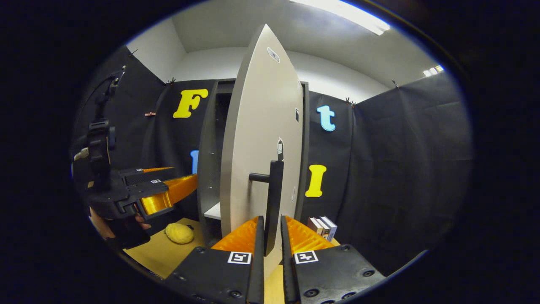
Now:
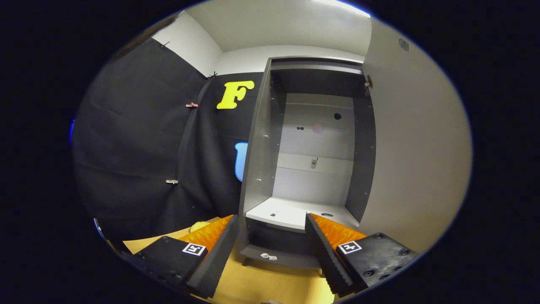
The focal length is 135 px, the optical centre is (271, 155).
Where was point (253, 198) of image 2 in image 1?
[207, 202]
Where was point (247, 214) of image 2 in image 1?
[205, 214]
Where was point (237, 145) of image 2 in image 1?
[192, 152]
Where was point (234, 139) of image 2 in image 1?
[190, 147]
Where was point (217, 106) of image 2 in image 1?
[173, 115]
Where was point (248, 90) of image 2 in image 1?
[202, 99]
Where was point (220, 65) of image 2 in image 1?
[179, 68]
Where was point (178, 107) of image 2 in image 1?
[138, 118]
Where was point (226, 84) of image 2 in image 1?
[182, 92]
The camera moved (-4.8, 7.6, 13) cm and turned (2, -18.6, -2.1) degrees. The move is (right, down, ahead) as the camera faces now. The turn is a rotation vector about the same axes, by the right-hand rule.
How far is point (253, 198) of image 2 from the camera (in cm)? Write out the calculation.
In image 1: (207, 202)
Lens distortion: too large to triangulate
Depth: about 41.5 cm
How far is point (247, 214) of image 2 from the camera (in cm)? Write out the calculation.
In image 1: (205, 214)
Lens distortion: too large to triangulate
Depth: about 37.6 cm
